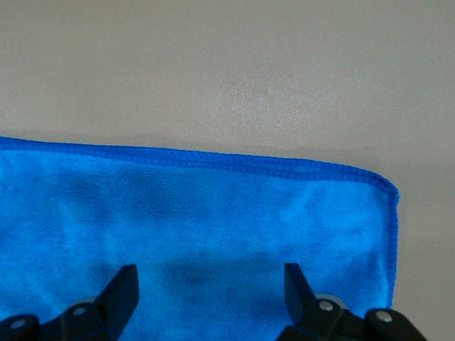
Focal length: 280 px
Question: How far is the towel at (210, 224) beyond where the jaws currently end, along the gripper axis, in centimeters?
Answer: 0.8

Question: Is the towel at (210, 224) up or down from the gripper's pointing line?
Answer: up

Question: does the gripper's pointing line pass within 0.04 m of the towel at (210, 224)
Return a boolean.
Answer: true

